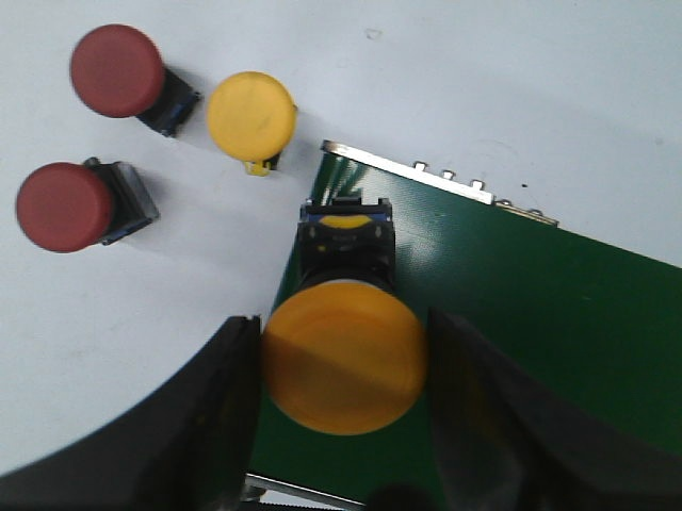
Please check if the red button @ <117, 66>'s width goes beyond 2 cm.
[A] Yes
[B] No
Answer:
[A] Yes
